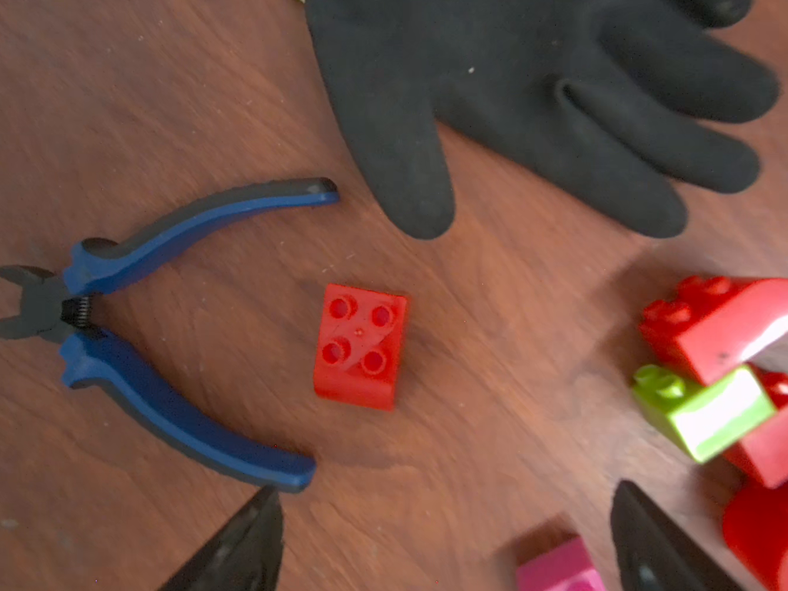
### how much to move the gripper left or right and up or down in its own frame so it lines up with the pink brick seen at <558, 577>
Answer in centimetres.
It's 4.2 cm right and 8.5 cm down in the gripper's frame.

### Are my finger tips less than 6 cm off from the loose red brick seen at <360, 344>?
No.

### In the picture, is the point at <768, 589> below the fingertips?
Yes.

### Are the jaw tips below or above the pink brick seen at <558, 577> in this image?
In the image, the jaw tips are above the pink brick seen at <558, 577>.

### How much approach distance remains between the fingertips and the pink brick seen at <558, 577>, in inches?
1.0 in ahead.

